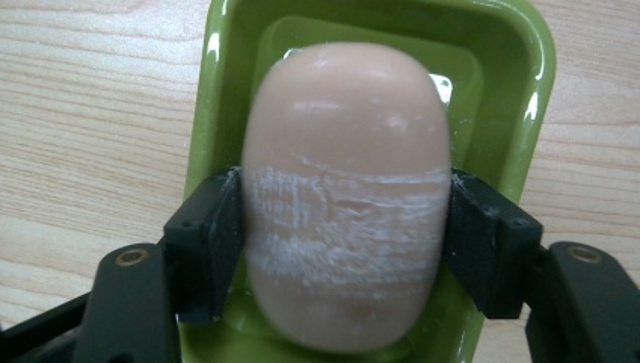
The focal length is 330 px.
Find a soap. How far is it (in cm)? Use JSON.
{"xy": [347, 162], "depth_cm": 7.2}
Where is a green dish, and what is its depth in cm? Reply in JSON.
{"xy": [480, 41], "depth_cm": 9.6}
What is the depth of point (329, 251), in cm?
7.8
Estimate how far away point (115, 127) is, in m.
0.126
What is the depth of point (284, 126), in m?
0.073
